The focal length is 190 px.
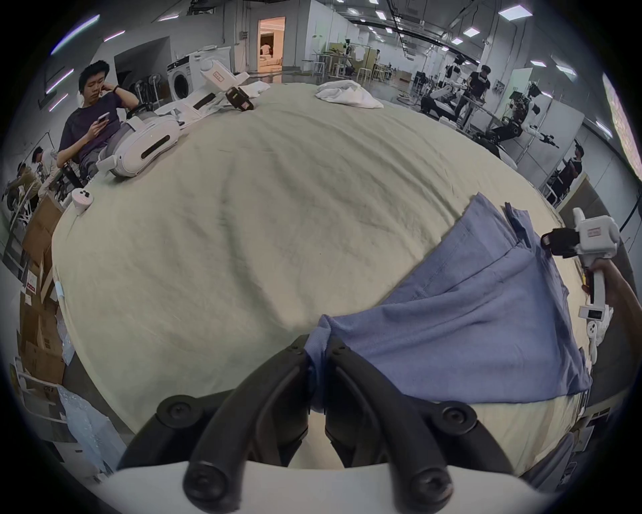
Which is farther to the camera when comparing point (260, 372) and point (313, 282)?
point (313, 282)

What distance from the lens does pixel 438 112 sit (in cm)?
233.3

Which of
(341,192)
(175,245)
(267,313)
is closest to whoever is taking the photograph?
(267,313)

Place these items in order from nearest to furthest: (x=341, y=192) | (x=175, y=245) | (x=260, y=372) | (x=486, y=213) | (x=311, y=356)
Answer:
(x=260, y=372)
(x=311, y=356)
(x=175, y=245)
(x=341, y=192)
(x=486, y=213)

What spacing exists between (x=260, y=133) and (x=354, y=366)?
0.39 meters

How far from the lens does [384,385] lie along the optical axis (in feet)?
0.20

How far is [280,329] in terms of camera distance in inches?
5.43

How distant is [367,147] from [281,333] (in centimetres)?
32.9

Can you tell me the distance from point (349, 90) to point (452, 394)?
760 millimetres

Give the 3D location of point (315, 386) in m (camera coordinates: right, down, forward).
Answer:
(-0.003, 0.070, 0.088)

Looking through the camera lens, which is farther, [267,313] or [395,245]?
[395,245]

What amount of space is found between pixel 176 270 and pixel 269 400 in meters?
0.16

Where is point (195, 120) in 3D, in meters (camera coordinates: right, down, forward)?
(-0.354, -0.382, 0.360)

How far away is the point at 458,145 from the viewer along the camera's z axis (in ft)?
1.49

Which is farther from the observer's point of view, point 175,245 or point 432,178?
point 432,178

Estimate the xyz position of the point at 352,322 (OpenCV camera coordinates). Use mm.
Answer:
(25, 50, 141)

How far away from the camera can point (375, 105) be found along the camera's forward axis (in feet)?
1.65

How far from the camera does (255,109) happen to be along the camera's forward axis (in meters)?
0.40

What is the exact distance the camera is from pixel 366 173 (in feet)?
0.83

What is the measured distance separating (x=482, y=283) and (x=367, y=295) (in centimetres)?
14.9

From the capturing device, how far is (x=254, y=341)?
5.15 inches

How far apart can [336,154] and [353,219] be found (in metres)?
0.14

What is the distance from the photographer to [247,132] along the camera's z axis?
30.4 centimetres
